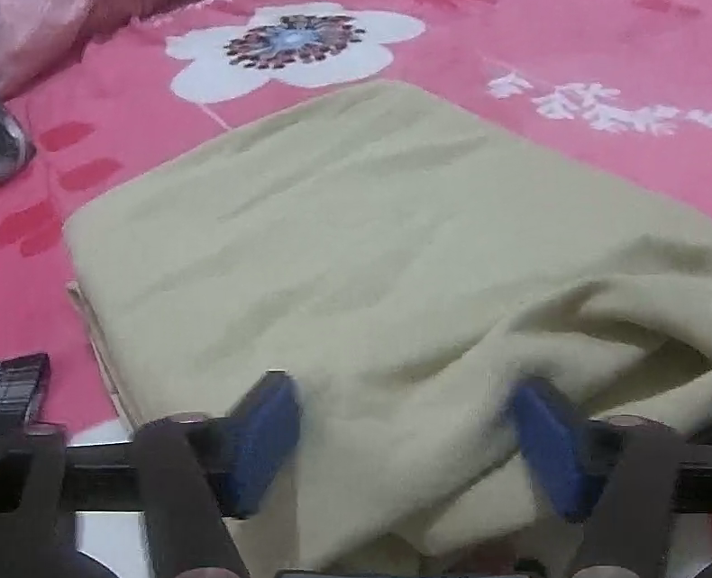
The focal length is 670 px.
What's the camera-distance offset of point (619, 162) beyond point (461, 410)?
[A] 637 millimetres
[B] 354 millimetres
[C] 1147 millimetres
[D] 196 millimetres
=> [D] 196 millimetres
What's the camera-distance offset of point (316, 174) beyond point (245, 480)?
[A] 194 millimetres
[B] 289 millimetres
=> [A] 194 millimetres
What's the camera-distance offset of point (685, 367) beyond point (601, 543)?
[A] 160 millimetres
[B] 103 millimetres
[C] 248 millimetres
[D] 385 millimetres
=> [B] 103 millimetres
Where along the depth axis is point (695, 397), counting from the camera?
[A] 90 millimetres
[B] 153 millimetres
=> [B] 153 millimetres
